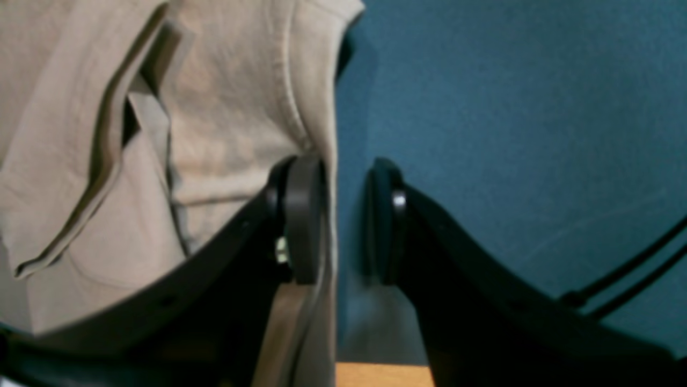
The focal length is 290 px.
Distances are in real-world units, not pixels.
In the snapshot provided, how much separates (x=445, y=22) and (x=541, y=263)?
0.090 meters

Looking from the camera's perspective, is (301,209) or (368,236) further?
(368,236)

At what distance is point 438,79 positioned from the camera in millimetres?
103

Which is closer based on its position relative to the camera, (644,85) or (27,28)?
(644,85)

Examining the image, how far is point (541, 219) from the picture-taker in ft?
0.335

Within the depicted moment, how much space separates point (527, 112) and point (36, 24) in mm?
235

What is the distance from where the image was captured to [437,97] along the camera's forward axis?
10.4cm

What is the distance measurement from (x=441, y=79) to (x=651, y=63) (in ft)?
0.195

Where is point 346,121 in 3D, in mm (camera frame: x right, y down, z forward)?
(1, -28, 115)

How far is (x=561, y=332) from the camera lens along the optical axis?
0.048 meters

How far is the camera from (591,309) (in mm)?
103

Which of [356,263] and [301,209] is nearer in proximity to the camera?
[301,209]

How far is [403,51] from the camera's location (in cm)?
10.4

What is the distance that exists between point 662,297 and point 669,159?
1.81 inches

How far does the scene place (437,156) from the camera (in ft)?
0.355

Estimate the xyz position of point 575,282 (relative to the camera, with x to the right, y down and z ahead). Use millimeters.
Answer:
(81, 31, 103)

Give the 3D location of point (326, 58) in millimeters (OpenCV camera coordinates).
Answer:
(-6, -44, 95)

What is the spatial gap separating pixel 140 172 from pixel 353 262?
103mm

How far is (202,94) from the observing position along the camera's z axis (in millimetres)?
118

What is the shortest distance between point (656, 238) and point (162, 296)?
0.463 ft

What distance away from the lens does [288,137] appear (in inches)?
4.38
